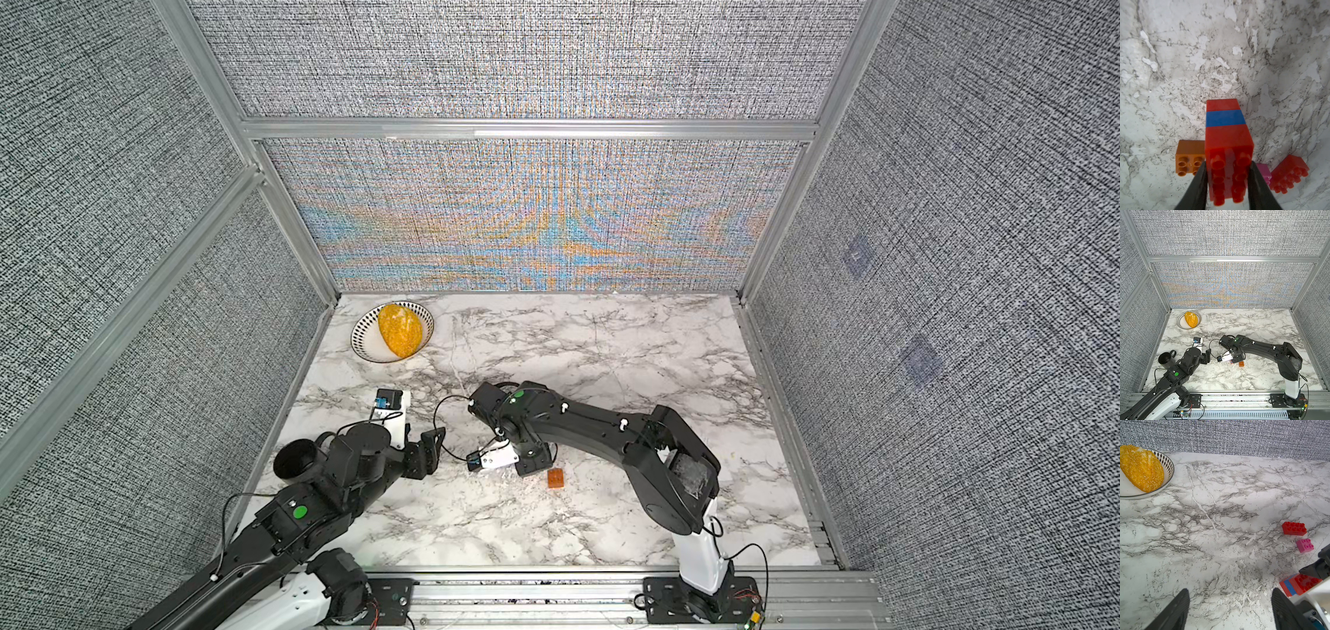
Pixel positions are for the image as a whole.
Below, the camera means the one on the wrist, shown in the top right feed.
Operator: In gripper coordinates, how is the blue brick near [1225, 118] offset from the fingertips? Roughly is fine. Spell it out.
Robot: Left zero centimetres, up three centimetres and forward two centimetres.
